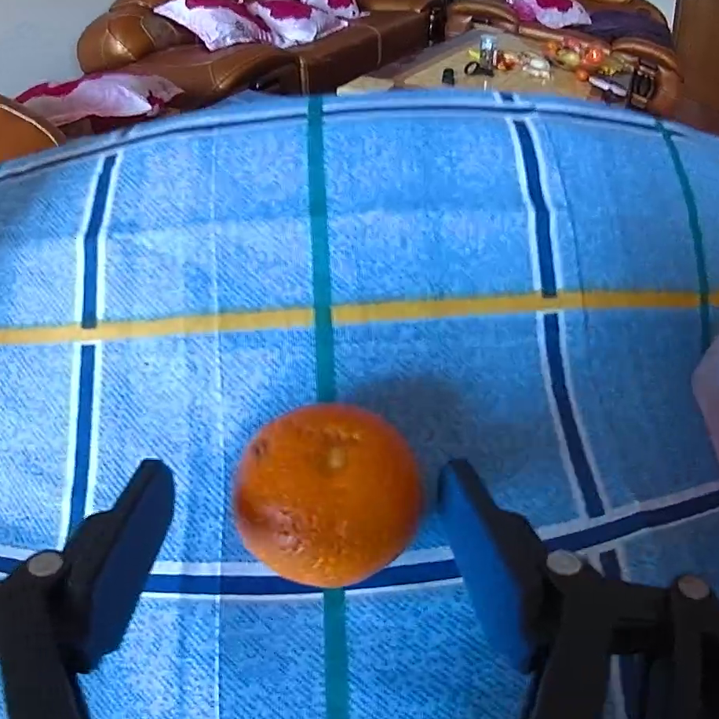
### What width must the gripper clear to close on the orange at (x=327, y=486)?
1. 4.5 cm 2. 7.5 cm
1

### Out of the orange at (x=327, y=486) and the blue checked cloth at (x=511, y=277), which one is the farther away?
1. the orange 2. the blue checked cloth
2

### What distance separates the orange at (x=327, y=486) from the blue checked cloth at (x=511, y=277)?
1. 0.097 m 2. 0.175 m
1

